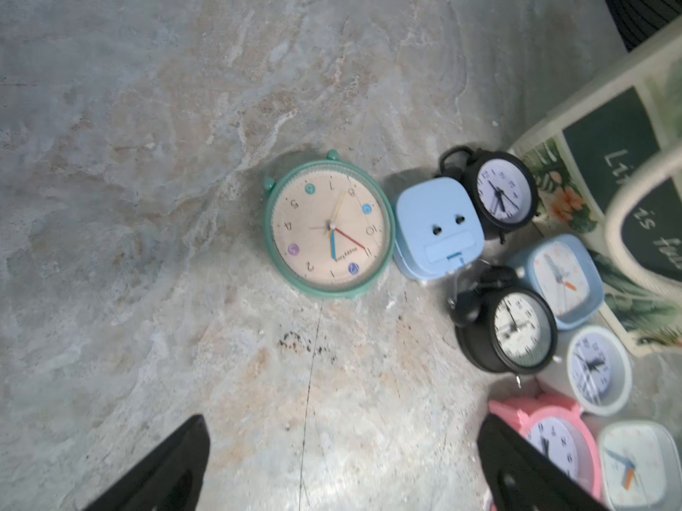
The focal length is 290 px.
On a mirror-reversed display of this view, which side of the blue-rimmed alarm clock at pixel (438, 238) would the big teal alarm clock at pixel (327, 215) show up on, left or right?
right
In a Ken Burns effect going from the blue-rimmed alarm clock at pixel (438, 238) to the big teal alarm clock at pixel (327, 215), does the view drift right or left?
left
